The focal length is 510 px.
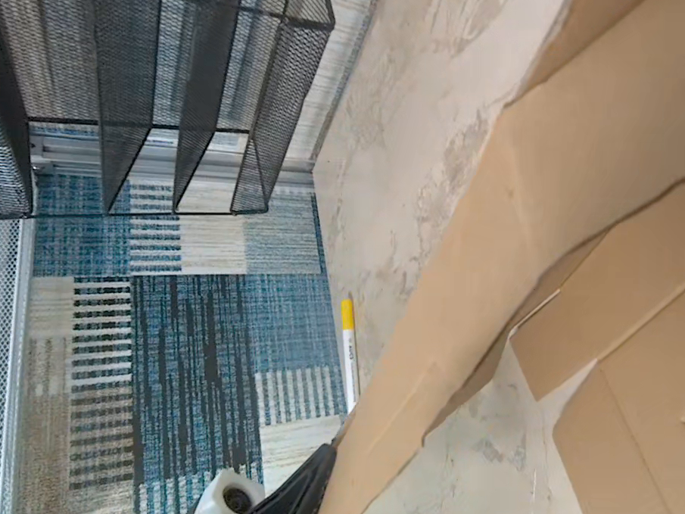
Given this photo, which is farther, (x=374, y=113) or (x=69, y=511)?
(x=69, y=511)

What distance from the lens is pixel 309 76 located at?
0.53 metres

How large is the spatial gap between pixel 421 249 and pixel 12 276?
510 mm

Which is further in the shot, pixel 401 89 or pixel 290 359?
pixel 290 359

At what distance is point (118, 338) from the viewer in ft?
2.44

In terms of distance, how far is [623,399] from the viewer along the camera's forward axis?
0.25 m

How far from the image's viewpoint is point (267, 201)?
28.33 inches

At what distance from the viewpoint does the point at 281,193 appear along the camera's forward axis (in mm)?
898

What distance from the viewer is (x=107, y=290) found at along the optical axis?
76.7 cm

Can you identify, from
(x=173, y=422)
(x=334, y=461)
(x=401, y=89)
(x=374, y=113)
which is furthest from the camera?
(x=173, y=422)

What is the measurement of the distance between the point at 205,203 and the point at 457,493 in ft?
1.88

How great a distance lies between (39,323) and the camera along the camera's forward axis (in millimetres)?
731

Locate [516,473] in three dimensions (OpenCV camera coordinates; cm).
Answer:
(12.5, 14.6, 34.2)

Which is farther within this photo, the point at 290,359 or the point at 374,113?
the point at 290,359

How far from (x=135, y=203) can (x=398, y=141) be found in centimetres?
45.1

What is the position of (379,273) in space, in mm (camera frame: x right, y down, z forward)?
(47, 18, 585)

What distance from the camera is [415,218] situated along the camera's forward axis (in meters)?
0.50

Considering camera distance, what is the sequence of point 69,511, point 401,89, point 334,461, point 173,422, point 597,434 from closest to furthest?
point 334,461
point 597,434
point 401,89
point 69,511
point 173,422

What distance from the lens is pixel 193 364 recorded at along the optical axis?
2.466 ft

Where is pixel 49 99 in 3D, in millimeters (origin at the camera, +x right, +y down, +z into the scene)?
(-330, -170, 709)

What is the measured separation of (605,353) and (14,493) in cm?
62.8

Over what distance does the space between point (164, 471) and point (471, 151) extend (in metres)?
0.54

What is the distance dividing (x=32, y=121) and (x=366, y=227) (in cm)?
41.1
